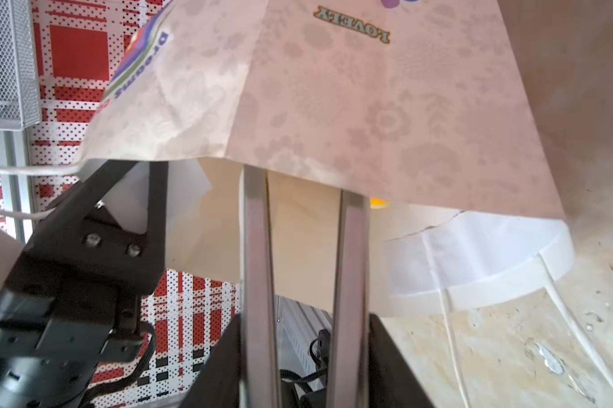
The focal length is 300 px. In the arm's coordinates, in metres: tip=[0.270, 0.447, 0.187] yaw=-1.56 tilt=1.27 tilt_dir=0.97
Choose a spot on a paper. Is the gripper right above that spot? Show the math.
Paper: at (376, 85)
Where the gripper would land: (606, 277)
Offset right in the picture ≈ 0.011 m (as if seen from straight overhead; perspective puts the point's pixel left of the landing spot)
Offset up in the picture ≈ 0.075 m
Picture right, in the arm's axes = (cos(yaw), sin(yaw)) = (cos(-1.56), sin(-1.56)) = (0.011, -1.000)
Picture up, in the arm's axes = (-sin(yaw), cos(yaw)) = (1.000, 0.011)
Move = offset right * picture right + offset up * picture up = 0.011 * (0.011, -1.000) + 0.075 * (1.000, 0.011) = (0.075, -0.010) m
New position = tip + move = (0.270, 0.447) + (0.075, -0.010) = (0.345, 0.437) m
Length of the move = sqrt(0.075^2 + (-0.010)^2) = 0.076 m
Lined up (within 0.02 m)? 0.076 >= 0.02, so no
